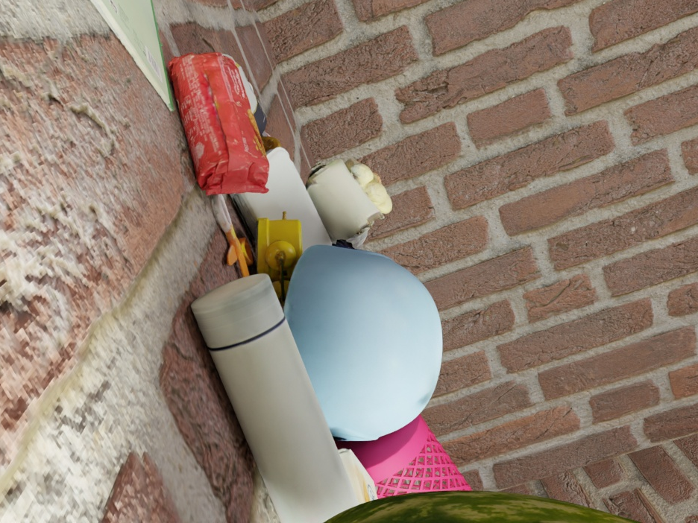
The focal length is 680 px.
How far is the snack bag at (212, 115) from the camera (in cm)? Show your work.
Edge pixels: (201, 53), (238, 193)
Physical size ≈ 15.0 cm
Size in the image = √((238 − 201)² + (193 − 53)²) = 145 px
Distance = focal length × physical size ÷ size in the image = 680 × 15.0 ÷ 145 = 70.3 cm
